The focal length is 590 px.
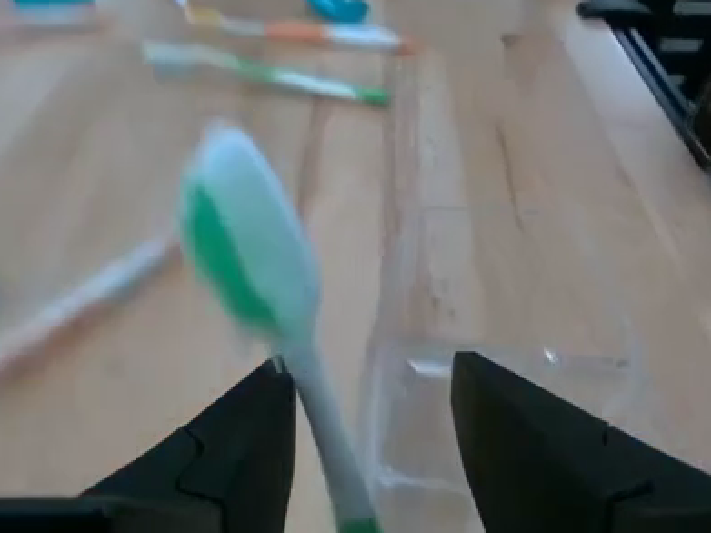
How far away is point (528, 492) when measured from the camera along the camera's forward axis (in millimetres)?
77

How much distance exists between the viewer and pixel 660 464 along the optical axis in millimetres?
66

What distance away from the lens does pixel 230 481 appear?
0.06m

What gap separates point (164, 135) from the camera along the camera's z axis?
370 mm

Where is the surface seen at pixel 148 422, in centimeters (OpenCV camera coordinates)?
(-8.2, 6.1, 22.5)

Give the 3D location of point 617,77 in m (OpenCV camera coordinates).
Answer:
(0.188, -0.136, 0.436)

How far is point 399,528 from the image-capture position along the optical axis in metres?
0.20

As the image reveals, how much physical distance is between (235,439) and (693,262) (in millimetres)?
292

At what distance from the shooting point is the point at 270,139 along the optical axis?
369 millimetres

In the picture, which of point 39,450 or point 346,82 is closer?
point 39,450

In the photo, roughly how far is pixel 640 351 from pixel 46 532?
26.5cm

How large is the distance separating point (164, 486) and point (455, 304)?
0.740 ft

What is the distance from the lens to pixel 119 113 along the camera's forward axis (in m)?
0.39

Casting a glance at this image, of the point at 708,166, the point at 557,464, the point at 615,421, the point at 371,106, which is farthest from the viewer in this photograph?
the point at 371,106

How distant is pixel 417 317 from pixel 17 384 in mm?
174

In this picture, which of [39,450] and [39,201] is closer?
[39,450]

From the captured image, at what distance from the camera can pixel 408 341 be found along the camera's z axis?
259 millimetres

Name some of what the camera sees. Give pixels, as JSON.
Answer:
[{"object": "white-and-green toothbrush", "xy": [259, 302]}]
